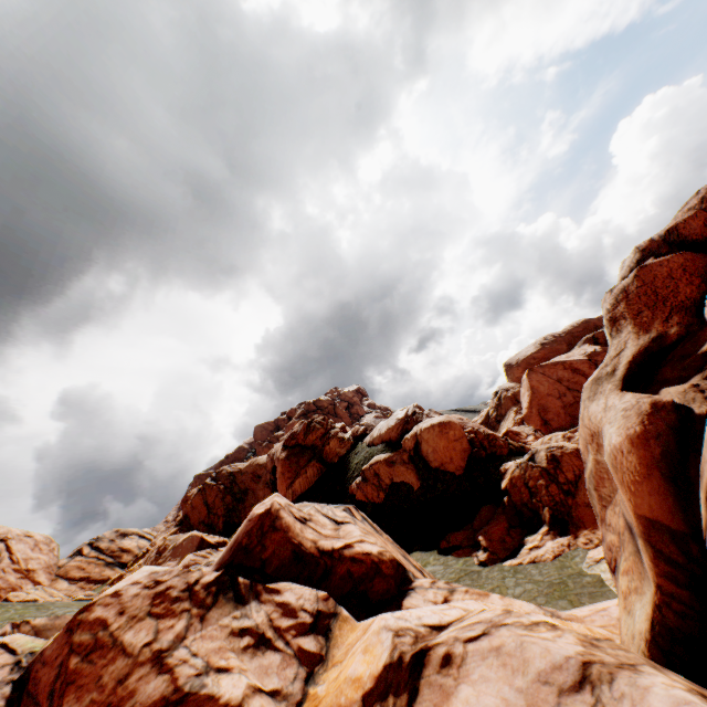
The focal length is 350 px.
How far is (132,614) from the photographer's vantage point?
924cm

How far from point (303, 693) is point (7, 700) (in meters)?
7.42

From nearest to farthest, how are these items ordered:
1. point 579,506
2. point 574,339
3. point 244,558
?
point 244,558 < point 579,506 < point 574,339

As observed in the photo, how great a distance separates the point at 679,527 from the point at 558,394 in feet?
188

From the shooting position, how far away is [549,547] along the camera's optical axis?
2108 centimetres

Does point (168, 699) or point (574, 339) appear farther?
point (574, 339)

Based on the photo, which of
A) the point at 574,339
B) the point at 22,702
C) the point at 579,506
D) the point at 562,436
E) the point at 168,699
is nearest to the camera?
the point at 168,699

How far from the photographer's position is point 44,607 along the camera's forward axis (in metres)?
34.2

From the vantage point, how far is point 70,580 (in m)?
64.4

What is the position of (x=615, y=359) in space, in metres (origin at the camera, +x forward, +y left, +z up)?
(10.97, -8.14, -0.19)

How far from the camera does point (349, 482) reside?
41.2 meters

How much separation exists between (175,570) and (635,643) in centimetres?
1155

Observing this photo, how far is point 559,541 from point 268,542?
1813 cm

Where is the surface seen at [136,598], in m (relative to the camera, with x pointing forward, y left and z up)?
(9.73, 5.98, -6.74)

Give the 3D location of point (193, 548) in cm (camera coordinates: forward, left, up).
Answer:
(3753, 1695, -2070)

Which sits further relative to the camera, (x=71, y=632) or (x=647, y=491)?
(x=71, y=632)

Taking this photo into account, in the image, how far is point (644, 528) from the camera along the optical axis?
670 cm

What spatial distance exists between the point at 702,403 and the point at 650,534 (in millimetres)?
3432

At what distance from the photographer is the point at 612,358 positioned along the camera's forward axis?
36.5ft

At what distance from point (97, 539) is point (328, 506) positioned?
3474 inches

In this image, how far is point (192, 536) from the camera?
38688mm

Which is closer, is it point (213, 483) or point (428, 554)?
point (428, 554)

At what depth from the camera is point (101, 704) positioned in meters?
7.49
